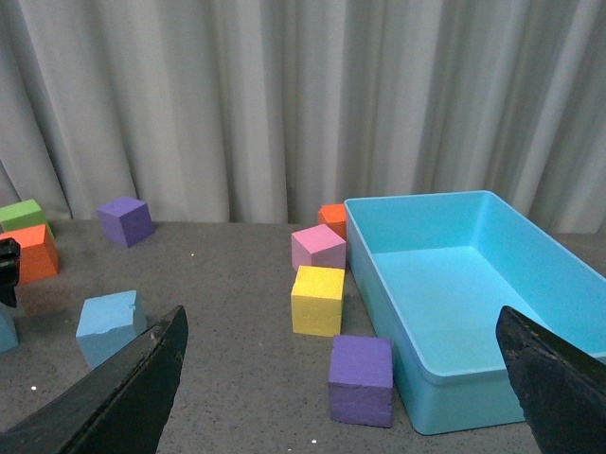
Operator: To centre the turquoise bin at 438,260, which direction would be productive to pan, right or left? Format: JSON
Robot: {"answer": "right"}
Operator: If the robot grabbed at the view's centre and missed the purple foam cube at 125,218, which way should the next attempt move, right or left? Format: JSON
Robot: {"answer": "left"}
Operator: After a horizontal mirror of the image, is the purple foam cube at 125,218 found to the left or right of the blue block at 9,340? Format: JSON
Robot: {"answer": "left"}
